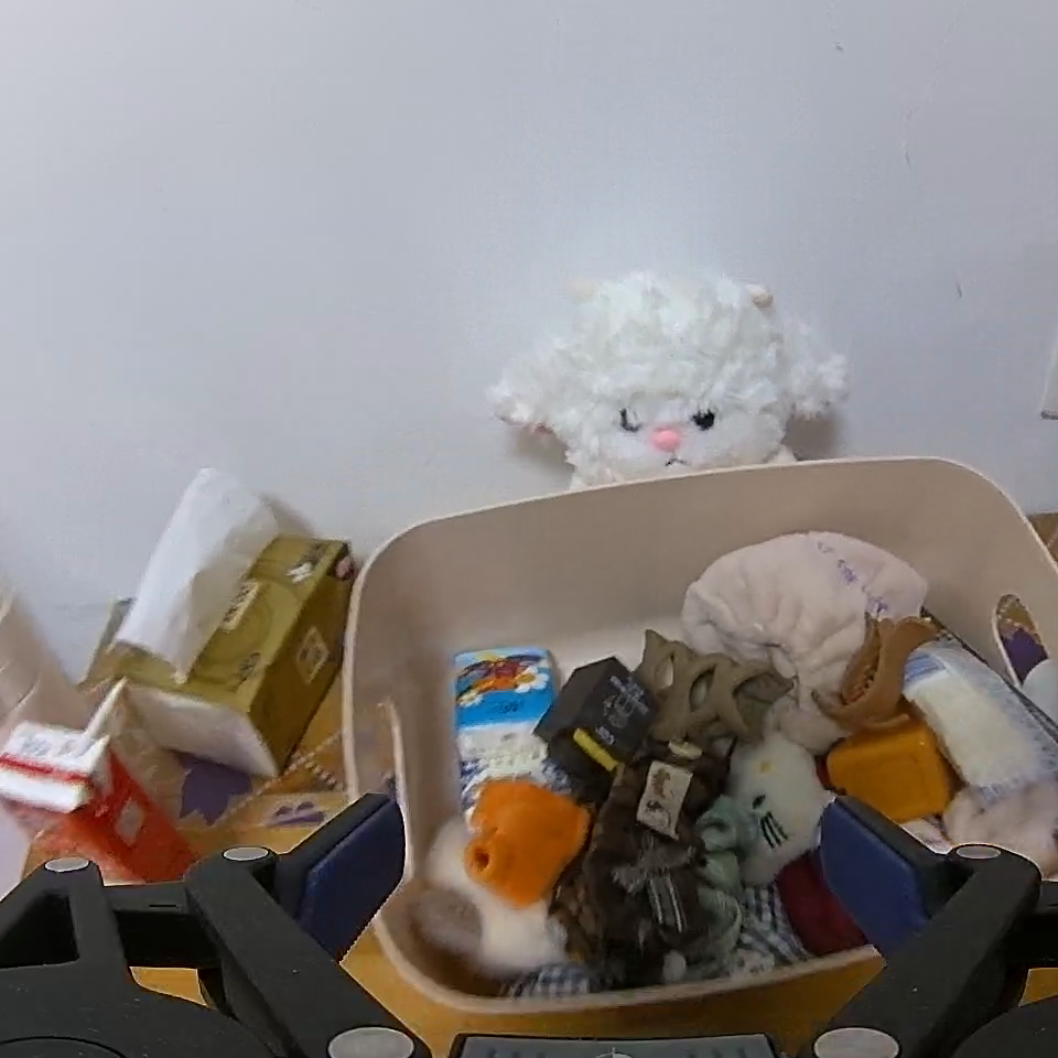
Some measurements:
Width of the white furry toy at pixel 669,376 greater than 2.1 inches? Yes
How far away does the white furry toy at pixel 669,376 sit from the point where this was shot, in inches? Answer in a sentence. The depth of the white furry toy at pixel 669,376 is 13.7 inches.
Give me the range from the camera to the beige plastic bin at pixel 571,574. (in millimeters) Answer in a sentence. The beige plastic bin at pixel 571,574 sits 381 millimeters from the camera.
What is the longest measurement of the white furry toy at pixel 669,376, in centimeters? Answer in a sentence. The estimated length of the white furry toy at pixel 669,376 is 16.8 centimeters.
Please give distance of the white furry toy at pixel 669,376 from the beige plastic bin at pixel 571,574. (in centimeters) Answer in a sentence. The white furry toy at pixel 669,376 and the beige plastic bin at pixel 571,574 sit about 10.1 centimeters from each other.
